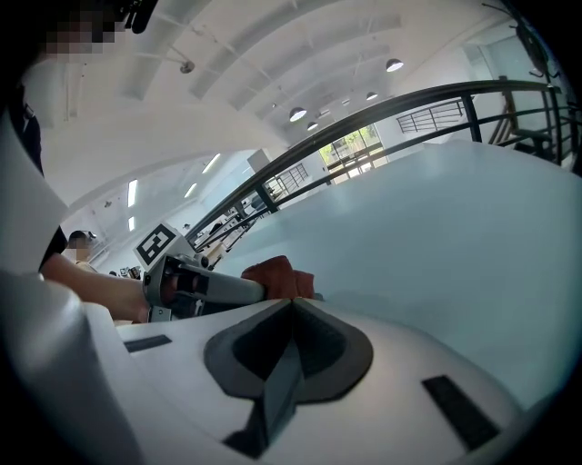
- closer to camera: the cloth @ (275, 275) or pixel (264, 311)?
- Pixel (264, 311)
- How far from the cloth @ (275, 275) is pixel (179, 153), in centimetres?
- 286.1 centimetres
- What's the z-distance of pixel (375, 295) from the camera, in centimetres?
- 13.6 centimetres
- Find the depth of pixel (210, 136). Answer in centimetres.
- 241.1 centimetres
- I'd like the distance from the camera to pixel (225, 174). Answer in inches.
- 209.9 inches
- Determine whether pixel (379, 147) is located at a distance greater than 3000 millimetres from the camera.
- Yes
